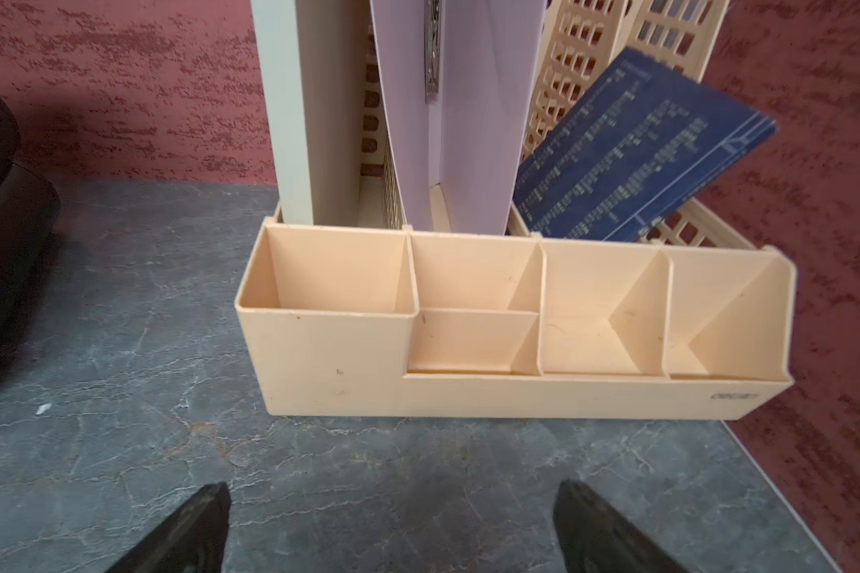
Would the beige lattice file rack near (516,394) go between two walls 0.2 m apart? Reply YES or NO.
YES

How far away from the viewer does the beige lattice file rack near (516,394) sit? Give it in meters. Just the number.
0.211

